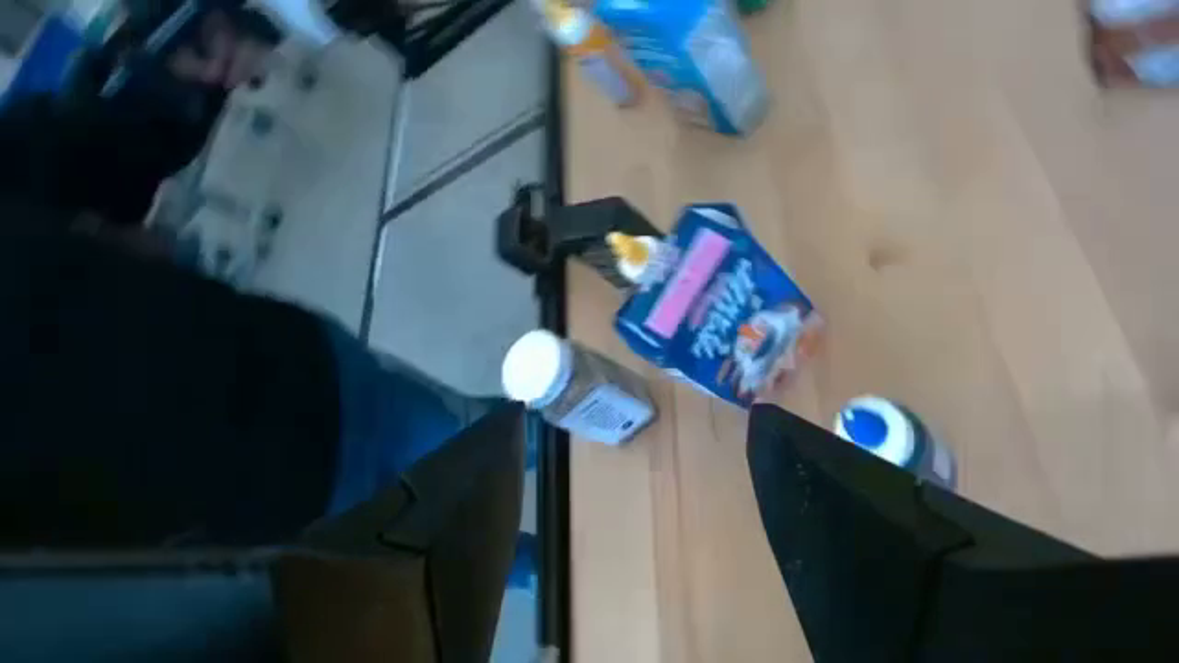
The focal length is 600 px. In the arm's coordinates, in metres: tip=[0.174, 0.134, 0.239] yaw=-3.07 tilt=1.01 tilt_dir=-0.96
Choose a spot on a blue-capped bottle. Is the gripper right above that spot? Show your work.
Blue-capped bottle: pixel (877, 424)
Going straight down, the gripper lands at: (944, 544)
Offset right in the image ~ 0.004 m
Offset up in the image ~ 0.037 m
Image right, in the arm's axes = (cos(yaw), sin(yaw)) = (cos(-3.07), sin(-3.07)) = (-0.997, -0.072)
Image up, in the arm's axes = (-sin(yaw), cos(yaw)) = (0.072, -0.997)
Move = offset right * image right + offset up * image up = 0.004 * (-0.997, -0.072) + 0.037 * (0.072, -0.997) = (-0.001, -0.037) m
Goal = tip + move = (0.174, 0.134) + (-0.001, -0.037) = (0.173, 0.097) m
Length of the move = sqrt((-0.001)**2 + (-0.037)**2) = 0.037 m
Lined up (within 0.02 m)? 0.037 >= 0.02, so no
